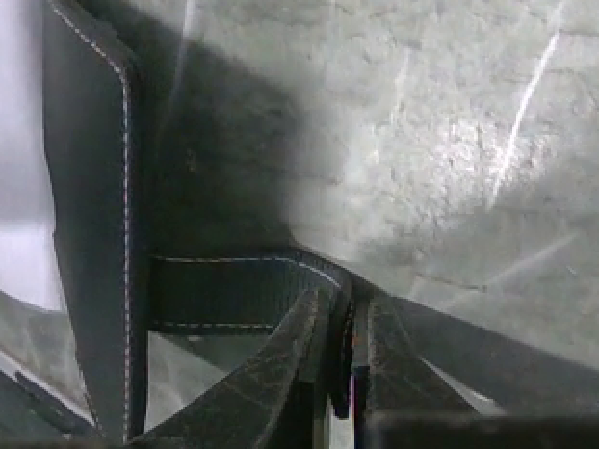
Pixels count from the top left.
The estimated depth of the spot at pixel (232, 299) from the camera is 17.3 centimetres.
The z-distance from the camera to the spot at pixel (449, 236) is 13.2 centimetres.
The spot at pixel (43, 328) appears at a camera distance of 27.2 centimetres.
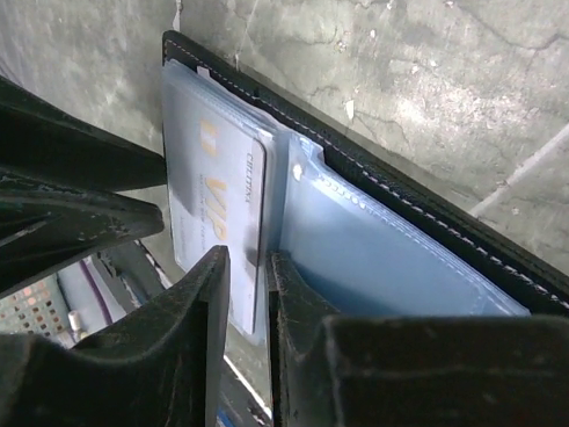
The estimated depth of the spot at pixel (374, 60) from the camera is 9.9 centimetres.
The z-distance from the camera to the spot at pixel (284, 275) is 11.4 centimetres.
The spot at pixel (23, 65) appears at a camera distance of 40.7 centimetres.
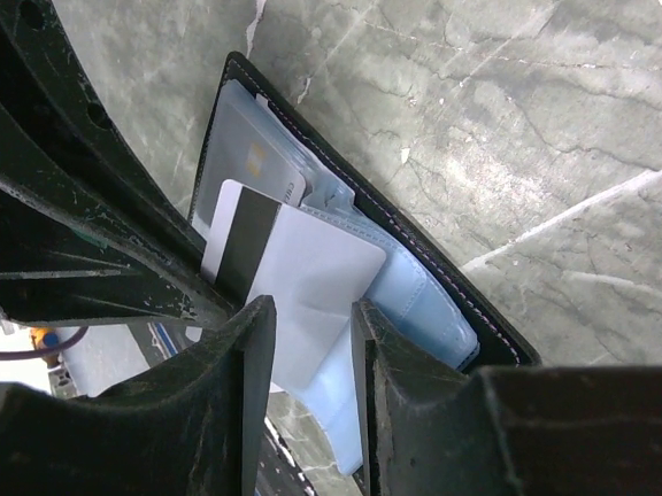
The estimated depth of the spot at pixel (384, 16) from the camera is 12.6 centimetres.
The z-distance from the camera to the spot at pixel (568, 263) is 10.4 centimetres.
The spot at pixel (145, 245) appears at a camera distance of 14.4 centimetres.
